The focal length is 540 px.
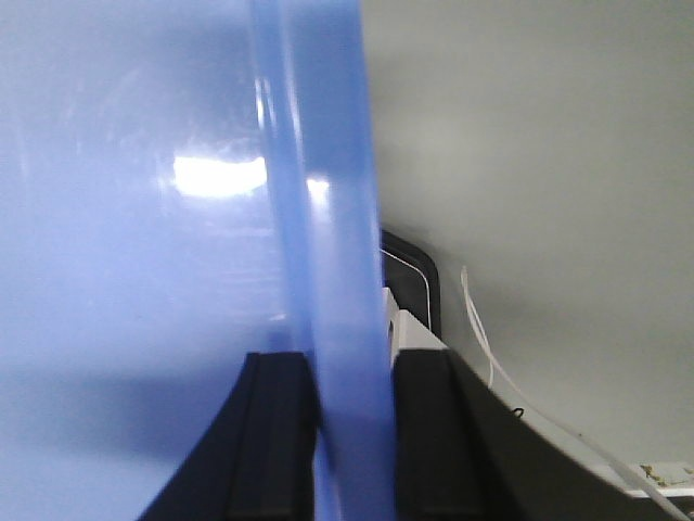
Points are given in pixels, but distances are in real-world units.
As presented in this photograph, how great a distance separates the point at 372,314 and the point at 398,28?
102.2 cm

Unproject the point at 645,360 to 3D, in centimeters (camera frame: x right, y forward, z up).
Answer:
(49.6, 89.7, -19.6)

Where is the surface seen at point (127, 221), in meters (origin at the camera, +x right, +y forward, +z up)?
(-0.053, 0.130, 0.005)

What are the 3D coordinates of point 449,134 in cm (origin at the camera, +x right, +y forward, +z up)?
(17.7, 92.2, 18.6)

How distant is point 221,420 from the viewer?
0.086 meters

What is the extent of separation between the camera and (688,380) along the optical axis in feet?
2.941

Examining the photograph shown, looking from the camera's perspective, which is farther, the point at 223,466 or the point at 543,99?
the point at 543,99

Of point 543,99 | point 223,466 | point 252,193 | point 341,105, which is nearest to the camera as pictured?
point 223,466

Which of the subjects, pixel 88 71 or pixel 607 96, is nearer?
pixel 88 71

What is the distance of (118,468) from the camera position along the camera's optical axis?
0.150 m

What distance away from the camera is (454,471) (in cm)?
7.5

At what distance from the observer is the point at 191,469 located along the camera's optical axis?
75mm

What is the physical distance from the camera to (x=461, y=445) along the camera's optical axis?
79mm

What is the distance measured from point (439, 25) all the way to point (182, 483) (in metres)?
1.004

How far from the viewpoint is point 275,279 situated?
13.6 centimetres

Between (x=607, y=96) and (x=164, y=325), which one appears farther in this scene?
(x=607, y=96)

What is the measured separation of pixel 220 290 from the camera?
134 mm

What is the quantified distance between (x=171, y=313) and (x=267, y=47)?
0.225 feet

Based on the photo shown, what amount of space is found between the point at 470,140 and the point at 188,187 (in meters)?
0.818

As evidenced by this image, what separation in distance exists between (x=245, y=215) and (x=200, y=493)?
2.88 inches

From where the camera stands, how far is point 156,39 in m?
0.122

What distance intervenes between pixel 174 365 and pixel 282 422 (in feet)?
0.221

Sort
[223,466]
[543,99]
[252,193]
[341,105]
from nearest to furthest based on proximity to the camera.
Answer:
1. [223,466]
2. [341,105]
3. [252,193]
4. [543,99]
